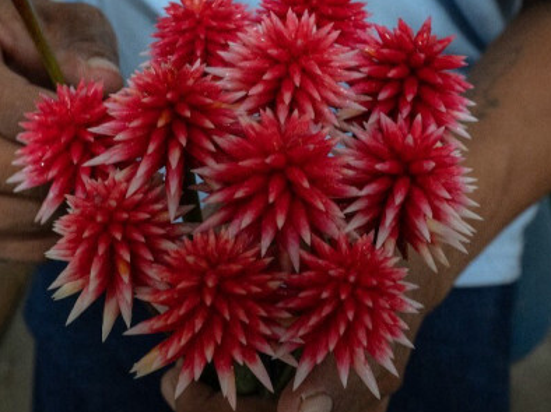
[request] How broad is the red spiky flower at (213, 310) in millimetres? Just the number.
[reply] 68
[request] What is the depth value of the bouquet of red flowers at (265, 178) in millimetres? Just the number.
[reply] 364
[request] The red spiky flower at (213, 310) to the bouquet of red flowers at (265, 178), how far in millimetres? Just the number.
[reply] 61
